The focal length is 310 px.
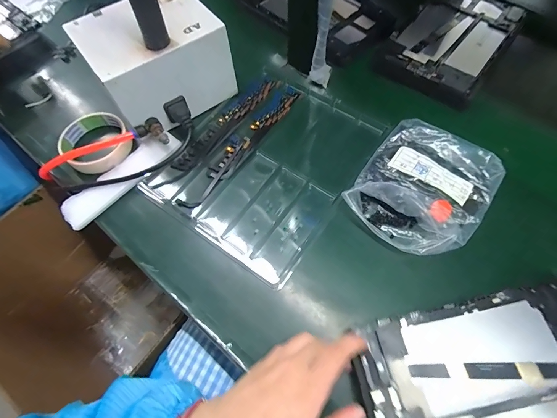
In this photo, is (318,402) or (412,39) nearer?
(318,402)

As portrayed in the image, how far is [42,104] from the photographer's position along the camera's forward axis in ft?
1.548

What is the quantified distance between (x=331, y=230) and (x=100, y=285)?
76.6 cm

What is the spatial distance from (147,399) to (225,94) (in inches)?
14.69

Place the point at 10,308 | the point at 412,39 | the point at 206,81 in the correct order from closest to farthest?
the point at 206,81, the point at 412,39, the point at 10,308

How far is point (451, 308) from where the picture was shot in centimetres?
28.7

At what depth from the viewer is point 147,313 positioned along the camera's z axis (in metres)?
0.751

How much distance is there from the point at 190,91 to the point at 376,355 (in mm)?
376

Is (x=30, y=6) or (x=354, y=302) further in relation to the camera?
(x=30, y=6)

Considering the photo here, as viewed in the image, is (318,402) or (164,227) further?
(164,227)

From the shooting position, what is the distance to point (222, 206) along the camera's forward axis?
373mm

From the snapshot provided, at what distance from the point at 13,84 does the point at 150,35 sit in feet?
1.034

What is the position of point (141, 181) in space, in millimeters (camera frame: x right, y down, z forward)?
(-170, -34, 383)

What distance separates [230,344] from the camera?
30.5 centimetres

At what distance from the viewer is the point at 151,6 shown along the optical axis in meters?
0.320

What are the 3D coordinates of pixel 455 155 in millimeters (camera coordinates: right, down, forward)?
(226, -68, 388)

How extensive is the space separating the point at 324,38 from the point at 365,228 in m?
0.253

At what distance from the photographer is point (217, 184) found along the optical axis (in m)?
0.386

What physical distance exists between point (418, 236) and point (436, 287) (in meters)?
0.058

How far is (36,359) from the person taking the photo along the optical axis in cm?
68.3

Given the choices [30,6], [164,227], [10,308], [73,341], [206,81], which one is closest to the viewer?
[164,227]

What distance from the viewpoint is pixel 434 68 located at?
444mm

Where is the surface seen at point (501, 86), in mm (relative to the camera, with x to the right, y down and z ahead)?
(951, -518, 1295)
